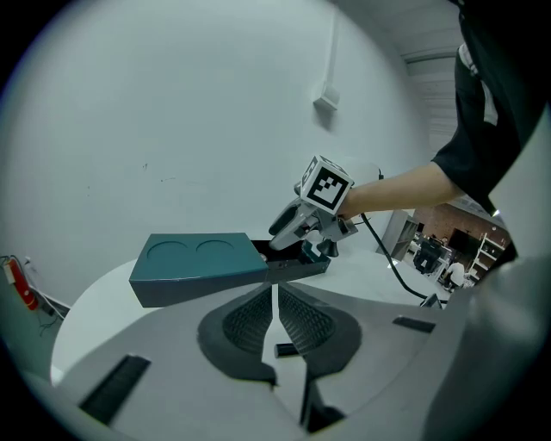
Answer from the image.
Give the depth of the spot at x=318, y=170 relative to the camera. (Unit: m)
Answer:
0.183
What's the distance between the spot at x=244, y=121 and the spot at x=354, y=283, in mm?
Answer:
584
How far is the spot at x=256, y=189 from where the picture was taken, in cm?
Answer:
40.8
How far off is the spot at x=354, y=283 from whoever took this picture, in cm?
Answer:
34.0
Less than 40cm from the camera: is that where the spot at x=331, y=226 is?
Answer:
yes
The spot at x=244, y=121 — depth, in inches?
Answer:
12.4
